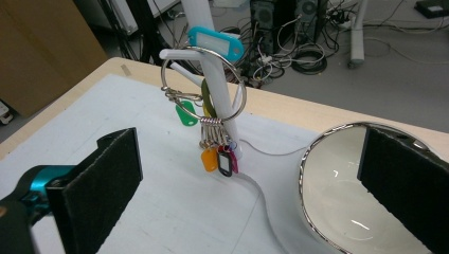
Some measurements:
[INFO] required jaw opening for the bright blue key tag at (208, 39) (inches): 0.6
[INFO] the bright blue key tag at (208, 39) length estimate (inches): 1.8
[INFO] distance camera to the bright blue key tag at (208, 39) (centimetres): 18.5
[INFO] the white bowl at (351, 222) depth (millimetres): 249
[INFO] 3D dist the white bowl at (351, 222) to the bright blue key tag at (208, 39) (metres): 0.240
